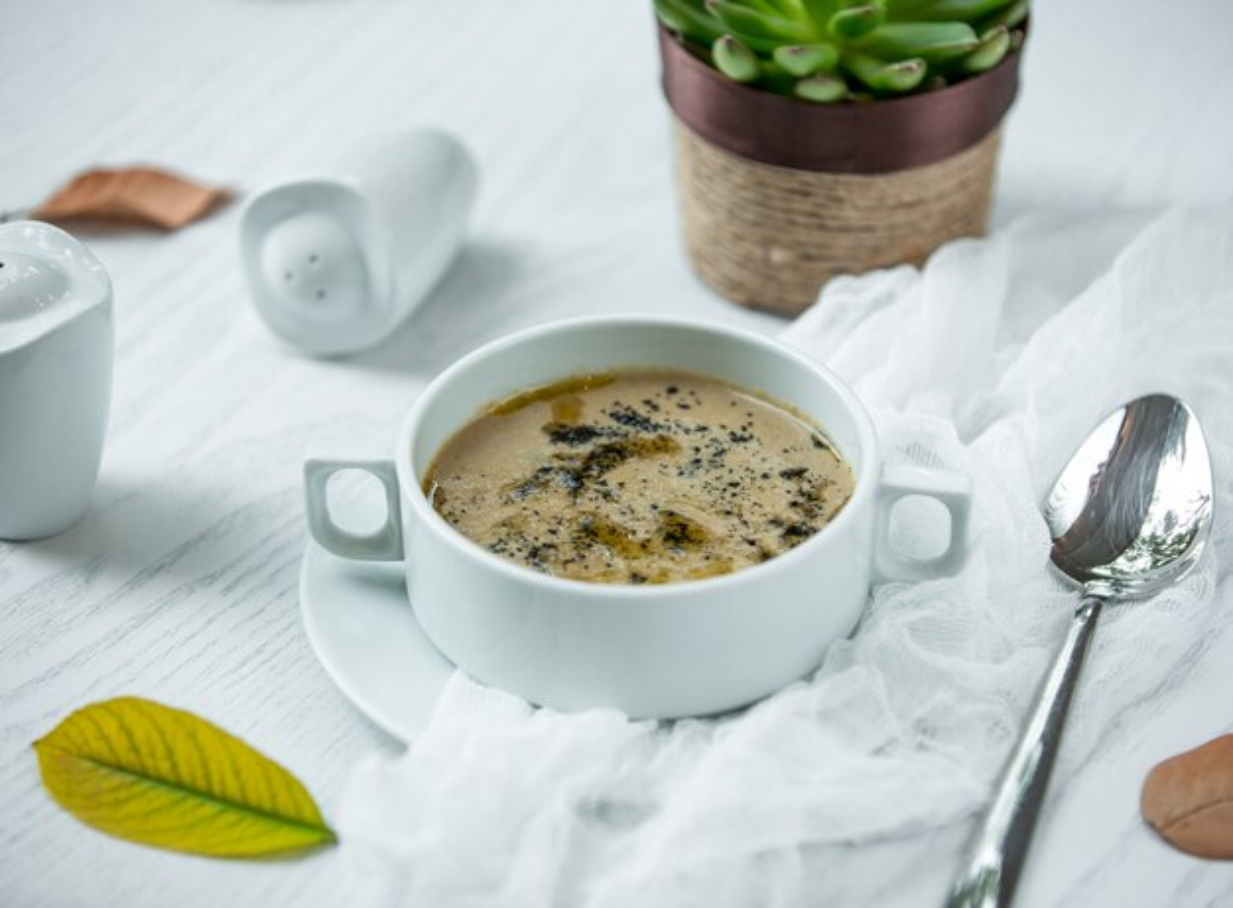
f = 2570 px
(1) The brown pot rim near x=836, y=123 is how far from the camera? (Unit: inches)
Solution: It's 28.1 in away.
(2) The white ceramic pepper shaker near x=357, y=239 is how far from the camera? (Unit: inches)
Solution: It's 29.1 in away.
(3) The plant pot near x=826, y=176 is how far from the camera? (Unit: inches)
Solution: It's 28.6 in away.
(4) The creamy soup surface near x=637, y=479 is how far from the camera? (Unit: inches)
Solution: It's 24.7 in away.
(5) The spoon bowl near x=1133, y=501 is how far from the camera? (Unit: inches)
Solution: It's 25.5 in away.
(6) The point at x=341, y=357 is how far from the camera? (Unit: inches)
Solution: It's 29.8 in away.
